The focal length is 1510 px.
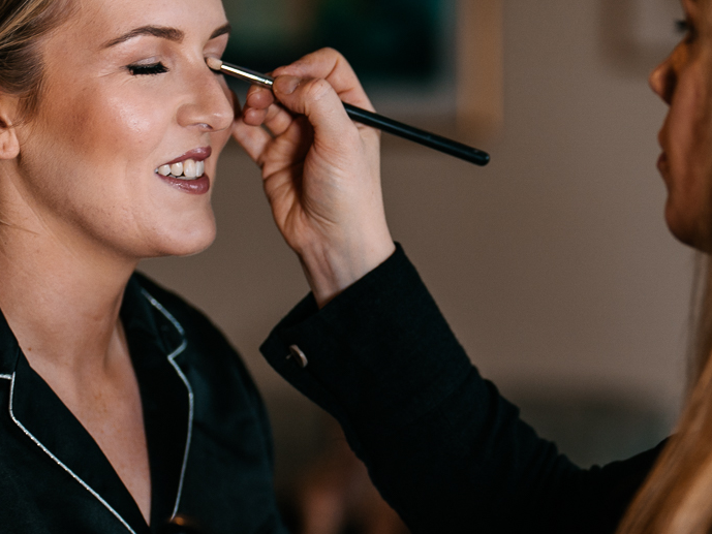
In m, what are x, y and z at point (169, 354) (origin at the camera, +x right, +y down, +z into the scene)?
(-0.16, 0.08, 1.33)

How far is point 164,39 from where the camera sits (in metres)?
1.23

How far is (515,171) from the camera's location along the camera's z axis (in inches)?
142

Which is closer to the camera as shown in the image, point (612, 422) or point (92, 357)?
point (92, 357)

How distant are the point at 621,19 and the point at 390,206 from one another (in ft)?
2.32

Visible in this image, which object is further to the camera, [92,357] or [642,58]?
[642,58]

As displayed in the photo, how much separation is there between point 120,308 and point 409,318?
0.28 m

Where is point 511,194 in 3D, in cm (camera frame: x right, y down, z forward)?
(38, -17, 362)

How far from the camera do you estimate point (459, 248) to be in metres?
3.64

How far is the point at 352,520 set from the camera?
2.92m

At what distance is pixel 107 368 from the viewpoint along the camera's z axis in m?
1.30

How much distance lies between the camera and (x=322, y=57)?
4.19ft

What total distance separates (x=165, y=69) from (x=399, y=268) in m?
0.25

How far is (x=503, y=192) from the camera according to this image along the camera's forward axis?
363 centimetres

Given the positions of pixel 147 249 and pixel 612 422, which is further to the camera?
pixel 612 422

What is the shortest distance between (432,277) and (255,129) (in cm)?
237

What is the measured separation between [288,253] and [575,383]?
750 mm

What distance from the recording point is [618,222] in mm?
3580

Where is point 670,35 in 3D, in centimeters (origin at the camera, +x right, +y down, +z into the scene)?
(76, -56, 359)

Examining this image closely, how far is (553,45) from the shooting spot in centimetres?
357

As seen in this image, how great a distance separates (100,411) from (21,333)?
93 millimetres
